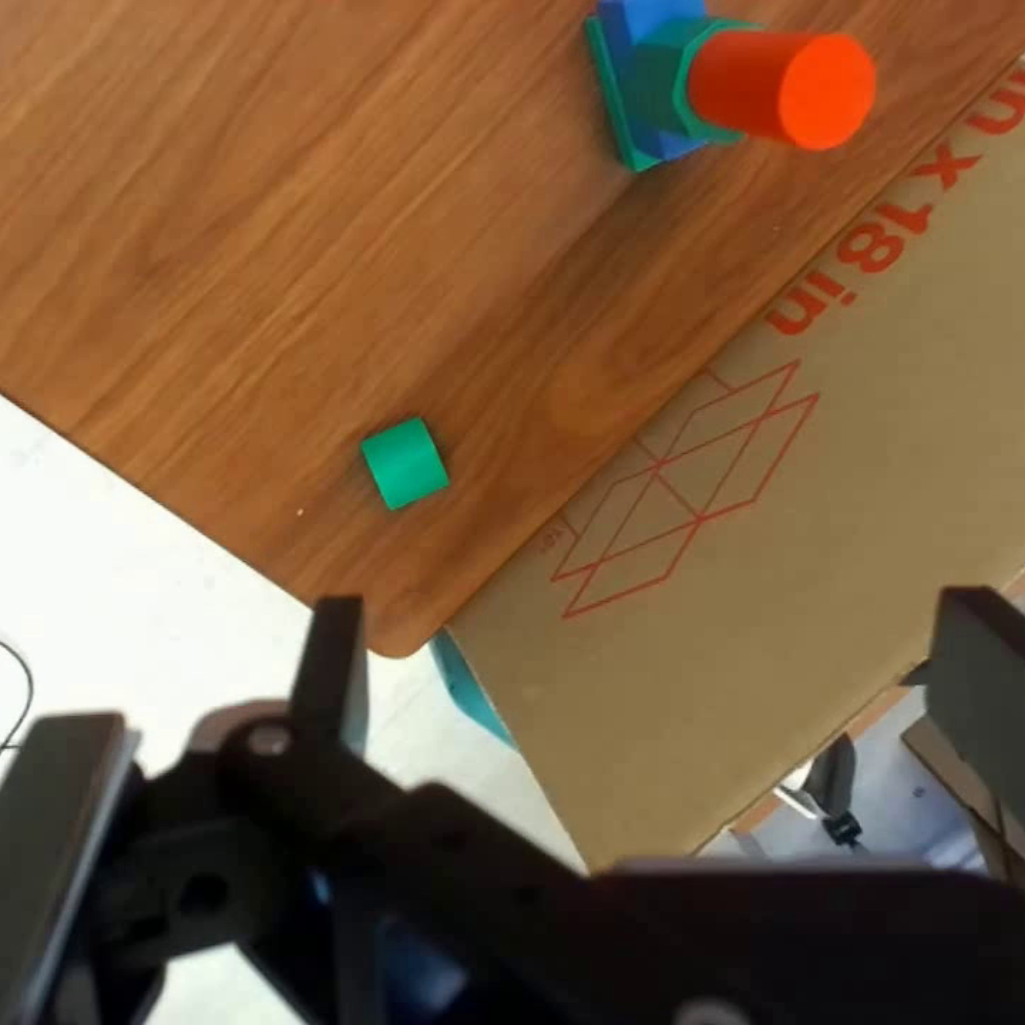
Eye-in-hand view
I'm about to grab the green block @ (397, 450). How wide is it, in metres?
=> Something like 0.030 m.
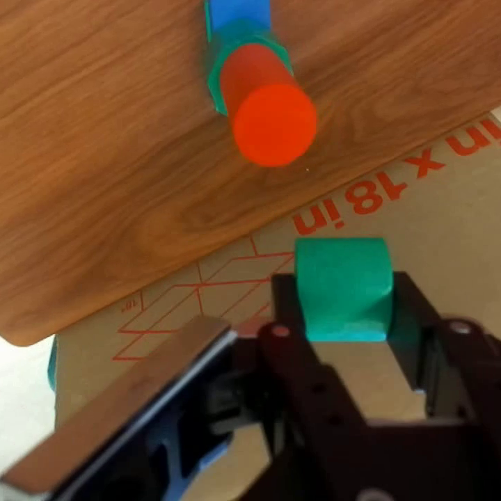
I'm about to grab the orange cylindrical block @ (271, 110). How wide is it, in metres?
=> Something like 0.027 m.
